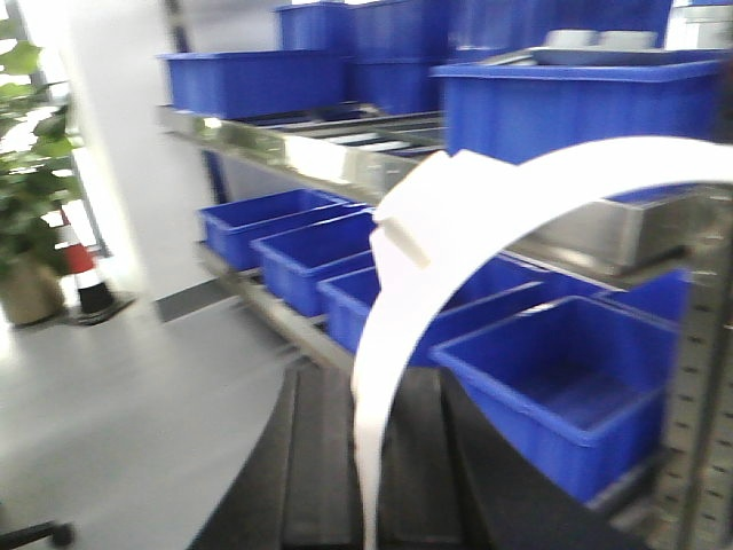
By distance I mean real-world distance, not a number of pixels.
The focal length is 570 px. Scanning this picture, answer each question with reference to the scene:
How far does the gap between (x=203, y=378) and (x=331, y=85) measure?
1.14m

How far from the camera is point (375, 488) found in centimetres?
8.9

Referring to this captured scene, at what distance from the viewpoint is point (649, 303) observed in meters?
1.33

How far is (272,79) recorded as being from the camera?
5.703ft

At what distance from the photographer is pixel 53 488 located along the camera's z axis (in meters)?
1.74

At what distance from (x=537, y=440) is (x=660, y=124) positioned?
555 millimetres

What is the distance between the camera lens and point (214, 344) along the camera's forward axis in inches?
93.15

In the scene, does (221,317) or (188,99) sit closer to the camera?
(188,99)

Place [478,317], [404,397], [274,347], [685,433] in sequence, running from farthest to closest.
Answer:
[274,347]
[478,317]
[685,433]
[404,397]

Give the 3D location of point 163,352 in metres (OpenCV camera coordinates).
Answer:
(-0.808, 0.389, 2.355)

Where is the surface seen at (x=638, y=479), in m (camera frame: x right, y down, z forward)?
(0.468, 0.389, 1.030)

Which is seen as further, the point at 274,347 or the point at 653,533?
the point at 274,347

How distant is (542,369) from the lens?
140.7cm

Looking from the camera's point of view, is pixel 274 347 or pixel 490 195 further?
pixel 274 347

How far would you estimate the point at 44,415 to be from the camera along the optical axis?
2075mm

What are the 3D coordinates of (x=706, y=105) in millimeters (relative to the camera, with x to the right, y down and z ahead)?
(420, -184, 742)

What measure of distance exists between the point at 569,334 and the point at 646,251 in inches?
31.43

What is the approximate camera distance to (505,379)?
4.339 ft

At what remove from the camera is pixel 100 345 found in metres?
2.48

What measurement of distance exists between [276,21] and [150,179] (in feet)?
2.46

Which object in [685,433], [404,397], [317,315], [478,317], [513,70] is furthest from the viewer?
[317,315]

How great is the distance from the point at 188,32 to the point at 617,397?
1.77 metres

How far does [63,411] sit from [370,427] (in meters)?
2.31
